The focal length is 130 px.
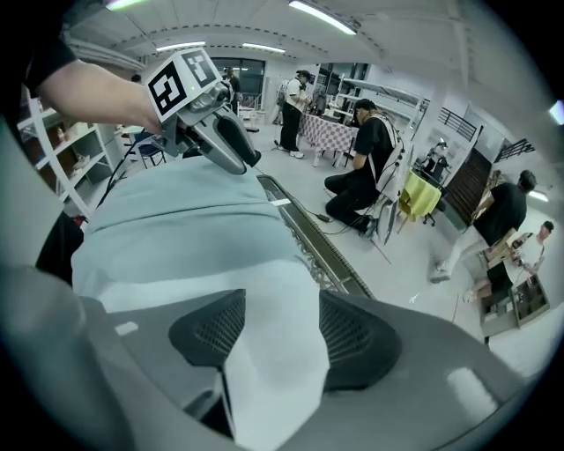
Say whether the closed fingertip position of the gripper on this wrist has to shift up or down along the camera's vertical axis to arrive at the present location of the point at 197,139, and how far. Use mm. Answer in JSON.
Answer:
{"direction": "up", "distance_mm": 175}

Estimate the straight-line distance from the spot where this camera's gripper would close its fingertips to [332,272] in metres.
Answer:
0.231

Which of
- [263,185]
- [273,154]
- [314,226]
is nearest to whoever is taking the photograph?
[314,226]

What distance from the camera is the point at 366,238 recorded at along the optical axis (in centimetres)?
122.2

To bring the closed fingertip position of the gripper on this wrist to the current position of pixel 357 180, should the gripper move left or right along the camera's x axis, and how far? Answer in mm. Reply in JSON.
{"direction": "right", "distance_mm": 629}

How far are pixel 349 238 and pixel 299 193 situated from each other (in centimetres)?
79.2

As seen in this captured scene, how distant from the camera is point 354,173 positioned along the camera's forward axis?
1.000 metres

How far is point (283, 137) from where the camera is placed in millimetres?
2292

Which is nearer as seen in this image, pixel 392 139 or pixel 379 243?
pixel 392 139

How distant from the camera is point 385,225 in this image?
0.935m

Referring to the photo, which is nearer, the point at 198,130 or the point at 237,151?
the point at 198,130

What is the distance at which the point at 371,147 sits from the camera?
694 mm

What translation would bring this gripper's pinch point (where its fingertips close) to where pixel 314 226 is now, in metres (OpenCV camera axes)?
(0.098, -0.050, 0.258)

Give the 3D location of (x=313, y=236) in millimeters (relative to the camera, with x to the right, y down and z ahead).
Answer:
(85, 28, 348)

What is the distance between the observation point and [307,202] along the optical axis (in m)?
1.518

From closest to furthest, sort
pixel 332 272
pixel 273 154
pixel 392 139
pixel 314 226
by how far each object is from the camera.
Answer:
pixel 332 272 < pixel 314 226 < pixel 392 139 < pixel 273 154

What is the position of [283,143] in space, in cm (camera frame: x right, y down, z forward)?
(3.6, -162.8, 236.0)

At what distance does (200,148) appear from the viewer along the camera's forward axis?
0.162 meters

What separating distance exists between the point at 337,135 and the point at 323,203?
1281 mm

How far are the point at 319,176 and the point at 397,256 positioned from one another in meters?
1.550

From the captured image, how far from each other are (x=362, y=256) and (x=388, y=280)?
33.8 cm

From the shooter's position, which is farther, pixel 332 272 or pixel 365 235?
pixel 365 235

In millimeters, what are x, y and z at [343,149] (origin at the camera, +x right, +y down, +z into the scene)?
(1093, -1359, 2037)

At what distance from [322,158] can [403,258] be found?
233.9 cm

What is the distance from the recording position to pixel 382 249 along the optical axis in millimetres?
1202

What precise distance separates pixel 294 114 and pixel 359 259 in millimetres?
2456

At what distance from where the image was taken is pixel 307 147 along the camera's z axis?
2887 millimetres
